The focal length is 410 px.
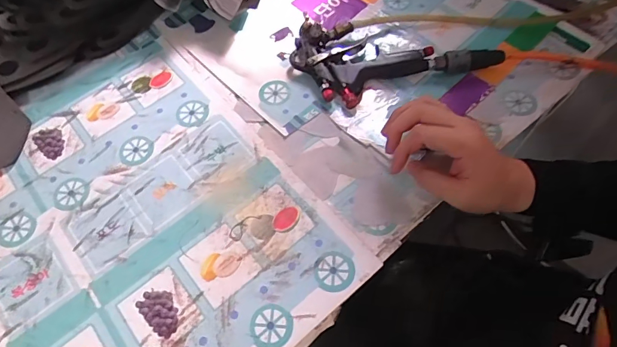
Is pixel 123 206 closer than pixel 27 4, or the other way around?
pixel 123 206

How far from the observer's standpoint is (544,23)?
0.564 metres

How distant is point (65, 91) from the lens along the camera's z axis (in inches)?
21.41

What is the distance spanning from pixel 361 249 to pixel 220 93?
0.267m

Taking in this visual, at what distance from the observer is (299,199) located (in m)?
0.448

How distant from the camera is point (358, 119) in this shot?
19.43 inches

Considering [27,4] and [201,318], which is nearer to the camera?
[201,318]

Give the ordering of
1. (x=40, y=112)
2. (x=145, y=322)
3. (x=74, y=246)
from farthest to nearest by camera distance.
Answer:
(x=40, y=112)
(x=74, y=246)
(x=145, y=322)

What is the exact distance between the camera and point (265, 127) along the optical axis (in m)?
0.497

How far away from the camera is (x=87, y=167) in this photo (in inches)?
18.93

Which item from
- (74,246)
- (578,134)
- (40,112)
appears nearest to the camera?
(74,246)

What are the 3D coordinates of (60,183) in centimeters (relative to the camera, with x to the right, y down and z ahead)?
(-28.5, 1.2, 47.4)

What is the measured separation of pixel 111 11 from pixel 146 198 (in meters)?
0.277

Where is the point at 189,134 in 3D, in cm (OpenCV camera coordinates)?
(-14.3, -4.6, 49.5)

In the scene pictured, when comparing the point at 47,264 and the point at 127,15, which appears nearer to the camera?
the point at 47,264

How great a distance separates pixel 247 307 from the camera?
39.8 cm

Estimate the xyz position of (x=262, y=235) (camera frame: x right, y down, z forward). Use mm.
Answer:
(-49, 65, 431)

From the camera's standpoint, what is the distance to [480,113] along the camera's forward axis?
496mm

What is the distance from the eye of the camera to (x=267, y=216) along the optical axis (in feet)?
1.451

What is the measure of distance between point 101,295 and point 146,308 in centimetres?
5.0

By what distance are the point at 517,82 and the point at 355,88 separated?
0.680 ft

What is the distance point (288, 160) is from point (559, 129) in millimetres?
620

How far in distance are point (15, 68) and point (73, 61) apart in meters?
0.067
